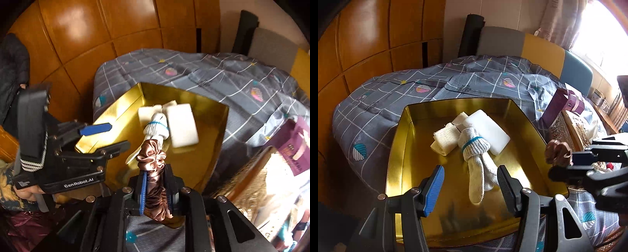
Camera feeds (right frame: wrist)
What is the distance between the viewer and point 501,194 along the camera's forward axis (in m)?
0.185

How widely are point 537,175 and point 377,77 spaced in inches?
36.47

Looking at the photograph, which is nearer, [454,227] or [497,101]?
[454,227]

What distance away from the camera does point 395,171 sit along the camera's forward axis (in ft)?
0.547

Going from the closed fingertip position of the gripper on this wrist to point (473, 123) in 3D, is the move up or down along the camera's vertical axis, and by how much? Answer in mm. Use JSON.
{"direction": "up", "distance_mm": 60}

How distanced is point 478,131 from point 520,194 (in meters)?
0.168

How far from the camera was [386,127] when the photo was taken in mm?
266

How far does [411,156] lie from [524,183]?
0.758ft

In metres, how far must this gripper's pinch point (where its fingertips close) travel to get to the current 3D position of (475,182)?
0.059

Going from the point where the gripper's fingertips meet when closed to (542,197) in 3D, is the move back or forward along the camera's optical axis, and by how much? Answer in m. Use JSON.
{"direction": "back", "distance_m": 0.063}

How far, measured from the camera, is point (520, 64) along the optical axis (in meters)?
0.711

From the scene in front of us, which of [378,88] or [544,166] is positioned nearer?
[544,166]

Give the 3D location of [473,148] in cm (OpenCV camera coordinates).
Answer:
(0.6, 2.0, 19.2)

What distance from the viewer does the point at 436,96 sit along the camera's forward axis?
37.0 cm

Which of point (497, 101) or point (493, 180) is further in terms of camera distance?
point (497, 101)

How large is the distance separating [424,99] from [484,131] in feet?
0.813

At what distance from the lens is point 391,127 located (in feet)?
0.884

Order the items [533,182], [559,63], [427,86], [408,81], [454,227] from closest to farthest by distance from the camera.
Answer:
[454,227] → [533,182] → [427,86] → [408,81] → [559,63]

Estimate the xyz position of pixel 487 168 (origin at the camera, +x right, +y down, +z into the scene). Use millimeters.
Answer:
(27, 53, 181)

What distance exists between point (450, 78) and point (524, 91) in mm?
335

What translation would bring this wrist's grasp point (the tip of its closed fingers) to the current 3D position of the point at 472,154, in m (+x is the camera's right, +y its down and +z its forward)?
(0.004, -0.005, 0.061)

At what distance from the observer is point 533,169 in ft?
0.722

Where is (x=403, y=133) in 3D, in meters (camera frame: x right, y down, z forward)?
(-0.145, -0.004, 0.230)

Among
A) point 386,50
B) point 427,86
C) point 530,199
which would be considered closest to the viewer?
point 530,199

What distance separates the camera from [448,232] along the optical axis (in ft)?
0.446

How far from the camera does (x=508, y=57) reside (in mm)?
728

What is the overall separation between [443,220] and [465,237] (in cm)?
4.4
